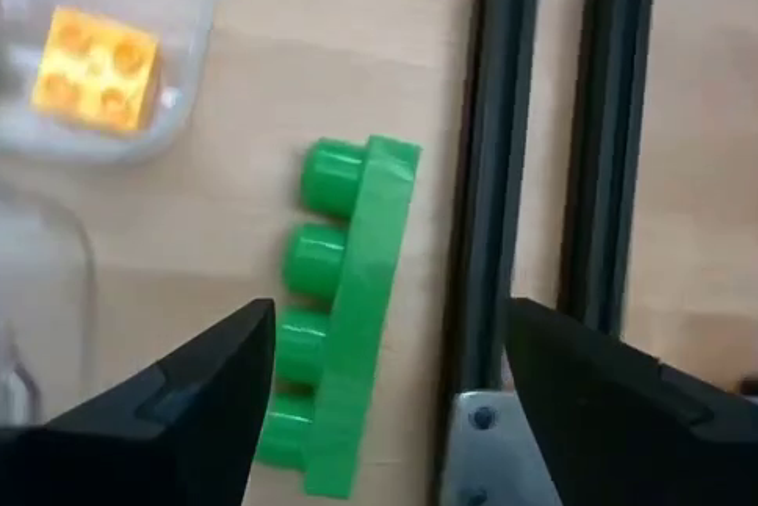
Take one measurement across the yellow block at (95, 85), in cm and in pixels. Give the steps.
True size ≈ 3.4 cm
Edge pixels: (86, 122), (113, 21)
Size in pixels = √((113 - 86)² + (122 - 21)²) = 105 px
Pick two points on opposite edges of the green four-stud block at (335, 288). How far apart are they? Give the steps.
True size ≈ 11.8 cm
Edge pixels: (299, 469), (364, 147)
Size in pixels = √((364 - 299)² + (469 - 147)²) = 328 px
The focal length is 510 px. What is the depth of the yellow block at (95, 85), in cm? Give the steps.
Depth = focal length × true size / size in pixels = 510 × 3.4 / 105 = 16.5 cm
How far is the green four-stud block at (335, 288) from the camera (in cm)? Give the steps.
Depth = focal length × true size / size in pixels = 510 × 11.8 / 328 = 18.3 cm
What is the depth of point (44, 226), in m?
0.182
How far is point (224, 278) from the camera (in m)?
0.197
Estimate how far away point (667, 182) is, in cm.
24.1
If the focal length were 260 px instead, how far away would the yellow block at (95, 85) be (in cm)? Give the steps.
Depth = focal length × true size / size in pixels = 260 × 3.4 / 105 = 8.4 cm
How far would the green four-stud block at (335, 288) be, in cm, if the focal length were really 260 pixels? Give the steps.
Depth = focal length × true size / size in pixels = 260 × 11.8 / 328 = 9.4 cm
